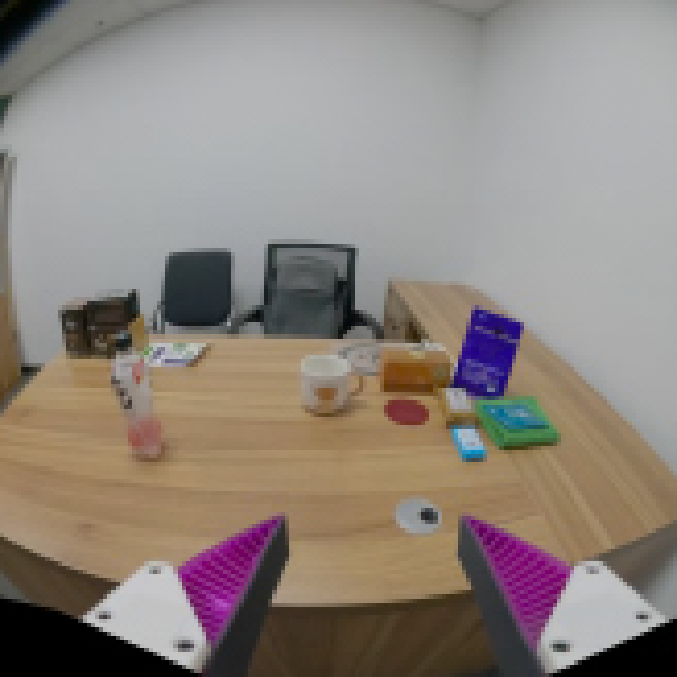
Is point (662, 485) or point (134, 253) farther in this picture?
point (134, 253)

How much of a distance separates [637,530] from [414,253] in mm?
1818

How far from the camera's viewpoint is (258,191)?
5.978 ft

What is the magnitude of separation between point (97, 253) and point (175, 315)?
802 millimetres

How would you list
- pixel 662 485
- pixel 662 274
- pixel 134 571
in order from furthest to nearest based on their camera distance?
pixel 662 274 > pixel 662 485 > pixel 134 571

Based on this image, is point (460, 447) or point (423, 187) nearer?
point (460, 447)

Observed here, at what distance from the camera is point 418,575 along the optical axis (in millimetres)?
363

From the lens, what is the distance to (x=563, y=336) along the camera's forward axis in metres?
1.072

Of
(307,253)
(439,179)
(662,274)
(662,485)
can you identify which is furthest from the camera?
(439,179)

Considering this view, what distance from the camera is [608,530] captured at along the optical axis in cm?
39.5

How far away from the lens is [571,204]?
3.282 feet

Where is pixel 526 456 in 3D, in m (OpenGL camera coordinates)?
(0.348, -0.212, -0.581)

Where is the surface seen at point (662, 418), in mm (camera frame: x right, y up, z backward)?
(810, -171, -612)

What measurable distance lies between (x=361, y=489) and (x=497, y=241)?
1.438 m

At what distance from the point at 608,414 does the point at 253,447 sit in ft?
2.799

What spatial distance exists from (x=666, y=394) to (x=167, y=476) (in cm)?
109.7

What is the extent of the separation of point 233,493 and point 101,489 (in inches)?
9.02

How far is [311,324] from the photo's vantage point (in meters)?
1.532

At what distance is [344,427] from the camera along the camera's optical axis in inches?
25.30

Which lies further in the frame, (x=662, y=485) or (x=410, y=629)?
(x=662, y=485)

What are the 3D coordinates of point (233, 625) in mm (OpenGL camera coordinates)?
(-32, -77, -72)

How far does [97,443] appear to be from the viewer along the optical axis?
53.2cm

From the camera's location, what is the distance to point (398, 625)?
37.4 cm
